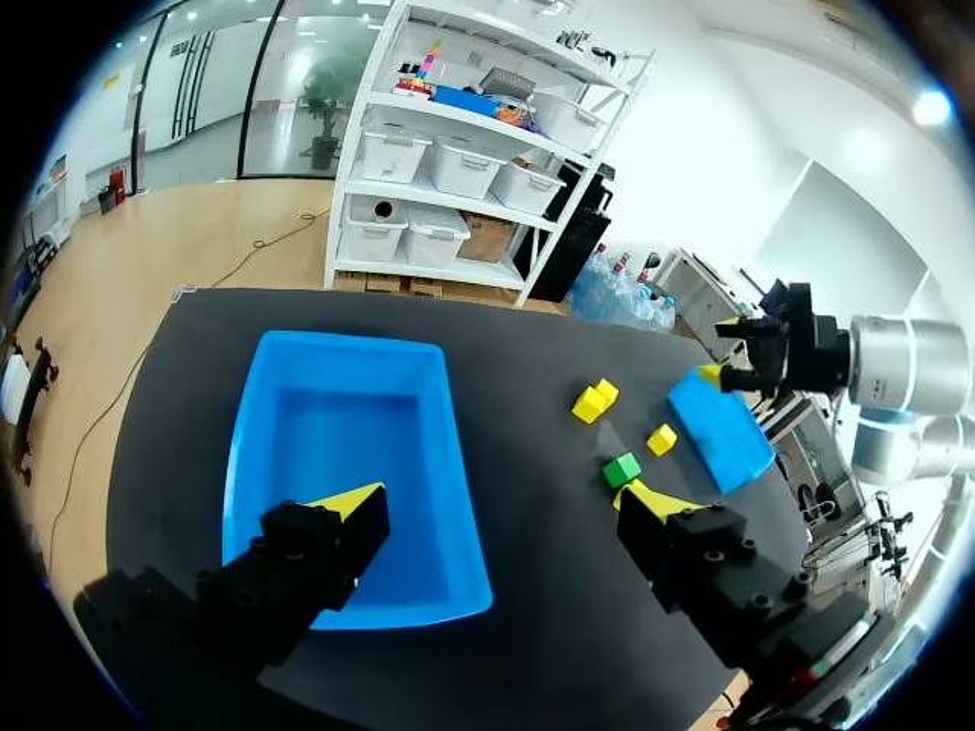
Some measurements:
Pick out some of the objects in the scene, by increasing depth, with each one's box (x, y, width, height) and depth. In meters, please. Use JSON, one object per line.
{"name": "blue plastic tray", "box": [222, 332, 270, 297], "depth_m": 0.269}
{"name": "green cube", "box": [603, 452, 38, 37], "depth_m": 0.344}
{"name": "yellow cube", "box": [571, 387, 37, 36], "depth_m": 0.399}
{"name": "yellow cube", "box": [647, 423, 31, 34], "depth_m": 0.412}
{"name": "blue plastic tray", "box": [669, 370, 105, 123], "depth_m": 0.420}
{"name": "white plastic bin", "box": [363, 123, 70, 60], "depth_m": 1.077}
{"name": "white plastic bin", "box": [532, 93, 76, 61], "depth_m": 1.119}
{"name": "white storage shelf", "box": [369, 91, 221, 77], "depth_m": 1.161}
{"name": "white plastic bin", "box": [433, 136, 74, 62], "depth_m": 1.205}
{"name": "white storage shelf", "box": [346, 161, 210, 70], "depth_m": 1.231}
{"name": "white plastic bin", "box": [340, 196, 68, 66], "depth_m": 1.334}
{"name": "white plastic bin", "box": [491, 161, 76, 54], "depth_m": 1.357}
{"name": "white plastic bin", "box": [404, 204, 67, 64], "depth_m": 1.440}
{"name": "plastic water bottle", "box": [657, 295, 19, 37], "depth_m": 1.813}
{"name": "white storage shelf", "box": [335, 245, 189, 46], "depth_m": 1.818}
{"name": "plastic water bottle", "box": [568, 244, 41, 59], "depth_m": 1.966}

